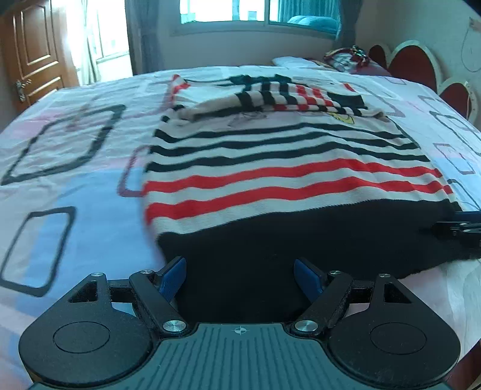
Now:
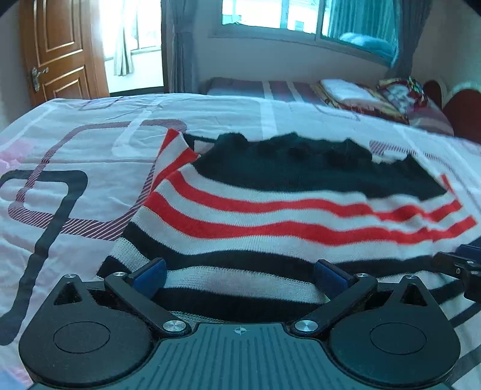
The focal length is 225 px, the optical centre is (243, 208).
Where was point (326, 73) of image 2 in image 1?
[277, 54]
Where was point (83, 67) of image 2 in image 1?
[60, 78]
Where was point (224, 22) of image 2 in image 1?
[182, 21]
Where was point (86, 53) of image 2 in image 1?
[61, 65]
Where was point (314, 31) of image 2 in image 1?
[263, 18]
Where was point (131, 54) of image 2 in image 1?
[97, 63]
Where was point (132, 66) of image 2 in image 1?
[99, 74]
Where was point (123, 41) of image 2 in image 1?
[88, 52]
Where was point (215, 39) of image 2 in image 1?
[177, 37]
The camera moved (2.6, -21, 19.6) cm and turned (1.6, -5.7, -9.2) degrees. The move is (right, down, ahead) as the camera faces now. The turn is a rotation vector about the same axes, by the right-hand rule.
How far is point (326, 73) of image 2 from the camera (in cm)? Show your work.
Match in image 1: (277, 54)
Lens distortion: too large to triangulate
Depth by eye ≈ 153.9 cm
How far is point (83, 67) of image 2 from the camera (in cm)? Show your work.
Match in image 1: (60, 78)
Lens distortion: too large to triangulate
Depth by eye ≈ 127.8 cm
